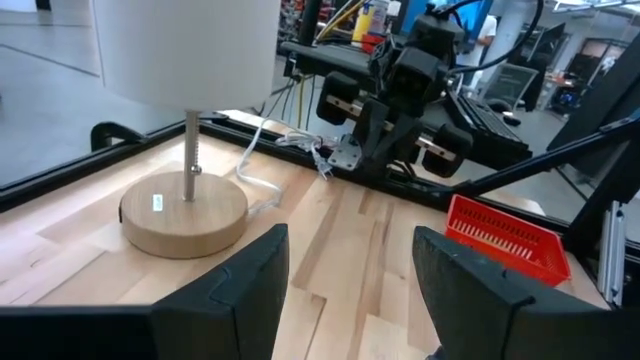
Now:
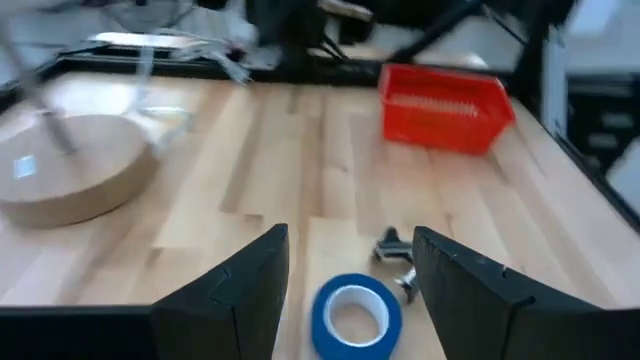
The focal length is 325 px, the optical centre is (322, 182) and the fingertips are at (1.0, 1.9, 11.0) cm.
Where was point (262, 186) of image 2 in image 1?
[329, 272]
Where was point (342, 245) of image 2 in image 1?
[393, 349]
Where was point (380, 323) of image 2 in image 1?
out of view
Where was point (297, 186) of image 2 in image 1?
[359, 281]
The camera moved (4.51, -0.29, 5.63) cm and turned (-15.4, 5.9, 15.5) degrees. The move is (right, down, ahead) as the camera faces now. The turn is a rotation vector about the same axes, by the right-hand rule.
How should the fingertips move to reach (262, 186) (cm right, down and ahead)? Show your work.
In image 1: (329, 272)
Lens distortion: small
With the camera's turn undone = (329, 272) rotated by (15.4, -5.9, -15.5) degrees = (307, 183)
Parallax in x = 307 − 262 = 45 px
Pixels from centre = 307 − 322 = -15 px
Depth = (focal length × move right − pixels from centre × move ahead) ÷ parallax = (325 × 4.51 − (-15) × 5.63) ÷ 45 = (1465.75 − (-84.45)) ÷ 45 = 1550.2 ÷ 45 = 34.4 cm
Right of the camera = (x − centre x) × depth ÷ focal length = (262 − 322) × 34.4 ÷ 325 = -6.4 cm
Down from the camera = (y − centre y) × depth ÷ focal length = (186 − 182) × 34.4 ÷ 325 = 0.4 cm
Offset = (right, down, depth) − fingertips = (-6.4, 0.4, 34.4) − (1.0, 1.9, 11.0) = (-7.4, -1.5, 23.4) cm
Is that point where the fingertips would close? no
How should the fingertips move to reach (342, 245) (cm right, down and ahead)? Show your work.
In image 1: (393, 349)
Lens distortion: small
With the camera's turn undone = (393, 349) rotated by (15.4, -5.9, -15.5) degrees = (381, 231)
Parallax in x = 381 − 342 = 39 px
Pixels from centre = 381 − 322 = 59 px
Depth = (focal length × move right − pixels from centre × move ahead) ÷ parallax = (325 × 4.51 − 59 × 5.63) ÷ 39 = (1465.75 − 332.17) ÷ 39 = 1133.58 ÷ 39 = 29.1 cm
Right of the camera = (x − centre x) × depth ÷ focal length = (342 − 322) × 29.1 ÷ 325 = 1.8 cm
Down from the camera = (y − centre y) × depth ÷ focal length = (245 − 182) × 29.1 ÷ 325 = 5.6 cm
Offset = (right, down, depth) − fingertips = (1.8, 5.6, 29.1) − (1.0, 1.9, 11.0) = (0.8, 3.7, 18.1) cm
Is that point where the fingertips would close? no
